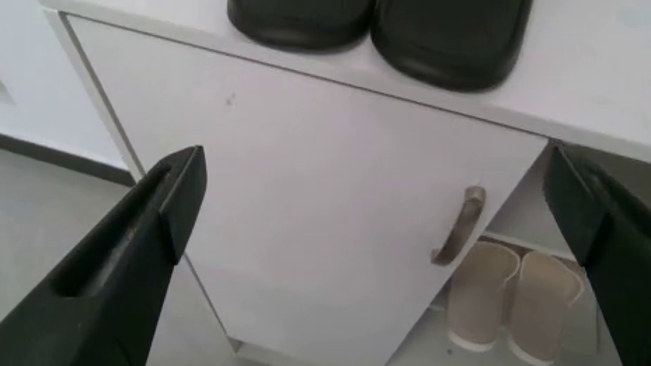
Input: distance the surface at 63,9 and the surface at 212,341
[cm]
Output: 75.4
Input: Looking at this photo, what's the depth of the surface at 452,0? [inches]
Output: 10.1
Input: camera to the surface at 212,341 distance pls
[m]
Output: 0.918
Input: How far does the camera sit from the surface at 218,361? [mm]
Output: 900
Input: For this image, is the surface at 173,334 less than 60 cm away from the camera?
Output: No.
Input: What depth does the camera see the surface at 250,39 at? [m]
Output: 0.268
